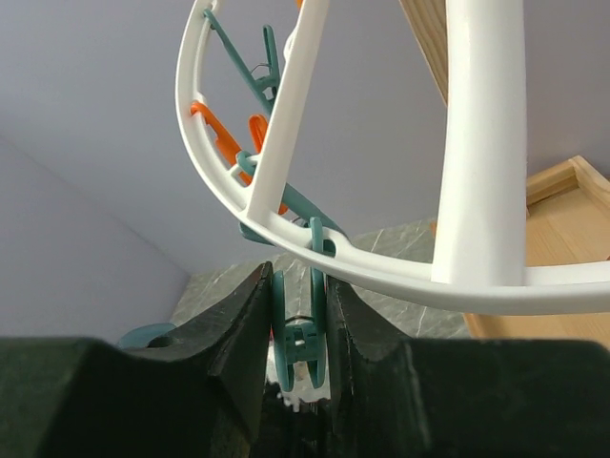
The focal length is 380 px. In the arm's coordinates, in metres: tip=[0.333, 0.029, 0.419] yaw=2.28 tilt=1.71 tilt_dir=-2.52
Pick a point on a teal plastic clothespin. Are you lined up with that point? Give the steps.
Teal plastic clothespin: pixel (300, 334)
Spot straight below the gripper: (299, 273)
Offset right in the picture ≈ -0.002 m
Offset up in the picture ≈ -0.025 m
Picture right, in the arm's axes = (cos(yaw), sin(yaw)) = (cos(2.28), sin(2.28)) = (-0.651, 0.759)
Picture up, in the arm's axes = (-sin(yaw), cos(yaw)) = (-0.759, -0.651)
Move = offset right * picture right + offset up * picture up = -0.002 * (-0.651, 0.759) + (-0.025) * (-0.759, -0.651) = (0.020, 0.015) m
New position = tip + move = (0.333, 0.029) + (0.020, 0.015) = (0.353, 0.044) m
Distance to move = sqrt(0.020^2 + 0.015^2) = 0.025 m
Lined up (within 0.02 m)? 0.025 >= 0.02, so no
